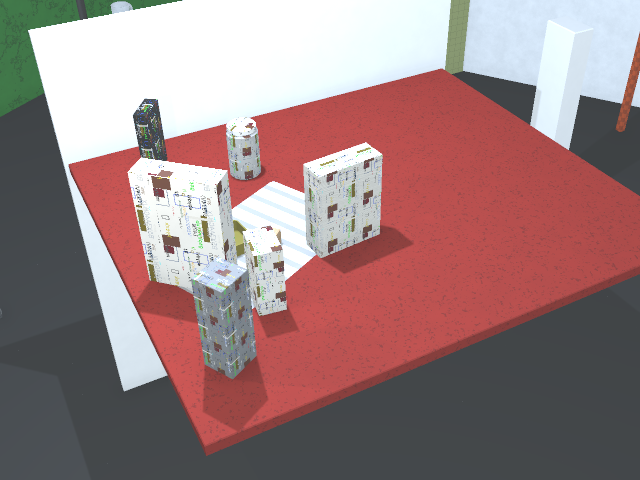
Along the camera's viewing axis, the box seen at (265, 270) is 5.0 feet out.
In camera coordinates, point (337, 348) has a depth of 5.0 feet.
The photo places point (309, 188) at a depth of 5.4 feet.
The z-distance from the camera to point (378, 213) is 5.8 feet.
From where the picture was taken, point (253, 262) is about 4.9 feet away.
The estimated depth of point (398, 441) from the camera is 8.1 feet.
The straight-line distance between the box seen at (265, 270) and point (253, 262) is 0.1 feet.
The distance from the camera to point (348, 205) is 5.6 feet.
